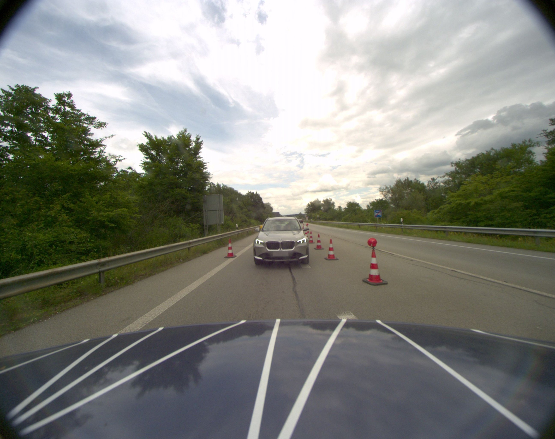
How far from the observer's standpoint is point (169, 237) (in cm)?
1171

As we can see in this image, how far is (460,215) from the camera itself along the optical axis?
15.5 metres

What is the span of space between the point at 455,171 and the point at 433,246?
72.9 meters

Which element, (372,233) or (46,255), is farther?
(372,233)

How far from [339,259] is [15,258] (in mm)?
8895

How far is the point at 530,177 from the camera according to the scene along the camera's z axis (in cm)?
1327

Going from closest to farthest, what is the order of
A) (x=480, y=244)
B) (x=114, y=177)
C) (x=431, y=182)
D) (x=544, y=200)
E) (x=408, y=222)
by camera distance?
(x=114, y=177)
(x=480, y=244)
(x=544, y=200)
(x=408, y=222)
(x=431, y=182)

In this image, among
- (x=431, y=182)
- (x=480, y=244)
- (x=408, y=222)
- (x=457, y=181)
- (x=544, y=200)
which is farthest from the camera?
(x=431, y=182)

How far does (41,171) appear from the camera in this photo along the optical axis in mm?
6459

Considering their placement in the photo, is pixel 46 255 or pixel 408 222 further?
pixel 408 222

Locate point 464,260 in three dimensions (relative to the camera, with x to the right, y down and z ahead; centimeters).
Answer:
(660, 138, 693)

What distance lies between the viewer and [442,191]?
2208 inches

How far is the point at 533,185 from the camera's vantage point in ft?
43.2

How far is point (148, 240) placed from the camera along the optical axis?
33.3ft

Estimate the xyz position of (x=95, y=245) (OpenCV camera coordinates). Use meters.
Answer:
(-6.21, 0.80, 6.62)

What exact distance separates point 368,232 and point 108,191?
64.2 feet

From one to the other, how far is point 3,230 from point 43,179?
6.54 ft

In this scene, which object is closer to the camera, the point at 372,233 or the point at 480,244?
the point at 480,244

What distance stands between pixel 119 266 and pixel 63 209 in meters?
3.67

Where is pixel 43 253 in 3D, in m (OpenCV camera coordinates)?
(-5.69, 0.76, 4.71)

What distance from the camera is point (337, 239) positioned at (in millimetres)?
14641

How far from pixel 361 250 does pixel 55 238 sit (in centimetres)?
1094

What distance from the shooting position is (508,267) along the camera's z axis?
5.85m
